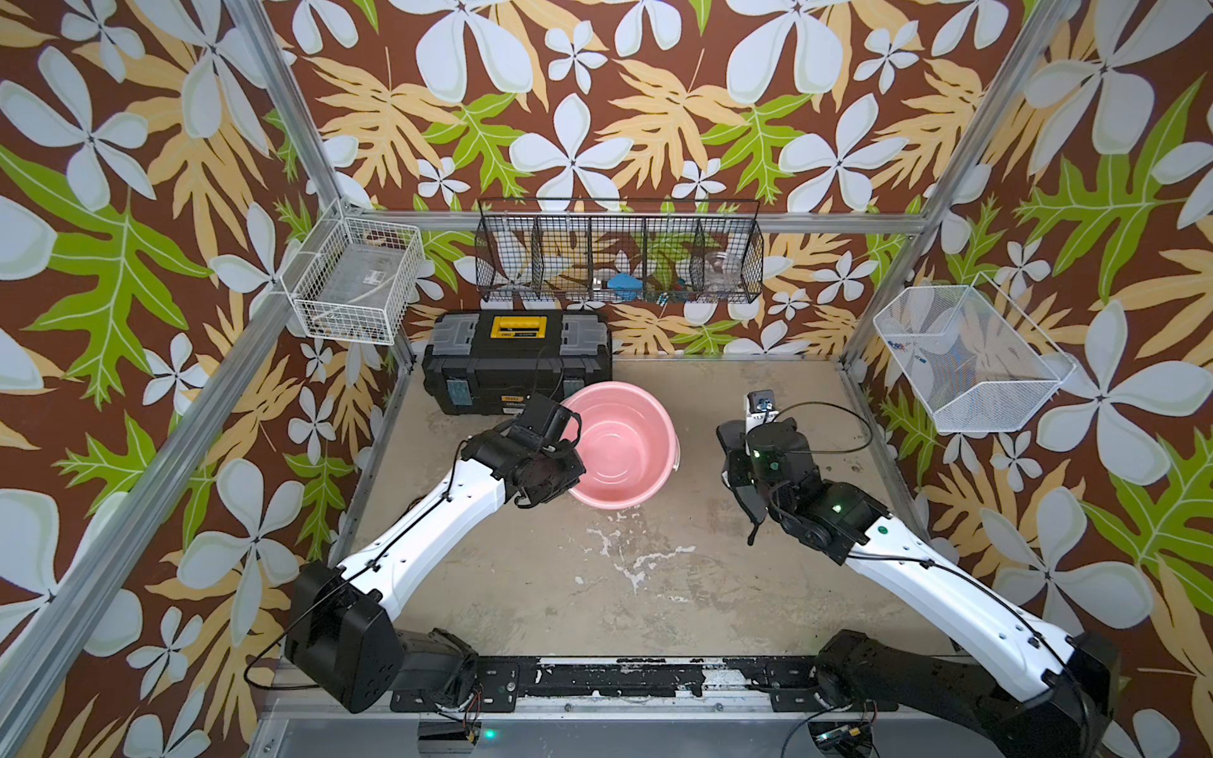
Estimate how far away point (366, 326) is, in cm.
80.1
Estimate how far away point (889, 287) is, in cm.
106.7
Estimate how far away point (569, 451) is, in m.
0.73
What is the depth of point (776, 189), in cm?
91.7
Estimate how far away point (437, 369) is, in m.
0.98
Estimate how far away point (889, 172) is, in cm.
89.4
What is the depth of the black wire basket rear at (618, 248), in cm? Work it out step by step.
Endpoints: (618, 295), (619, 200)
Real size ≈ 19.2 cm
Size in pixels = √((619 - 618)² + (295 - 200)²) = 95 px
Focal length ≈ 460 px
Depth = focal length · real size / size in pixels = 460 · 19.2 / 95 = 93.0 cm
